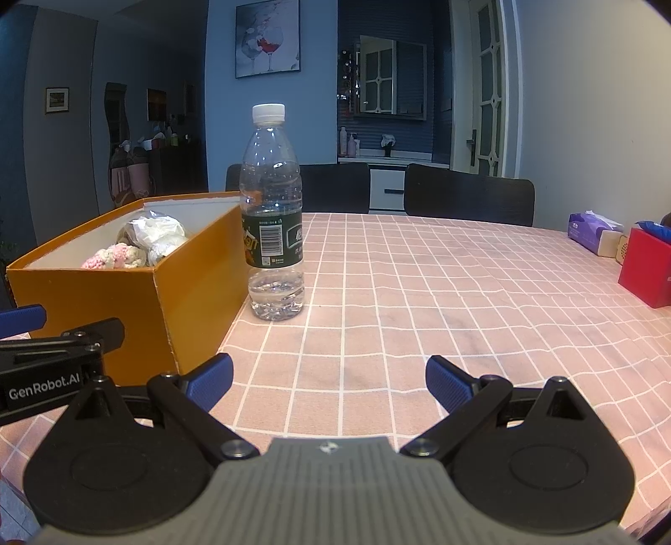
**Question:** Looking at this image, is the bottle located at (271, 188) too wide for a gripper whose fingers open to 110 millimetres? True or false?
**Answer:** False

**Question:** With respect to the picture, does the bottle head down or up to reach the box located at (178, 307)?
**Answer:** down

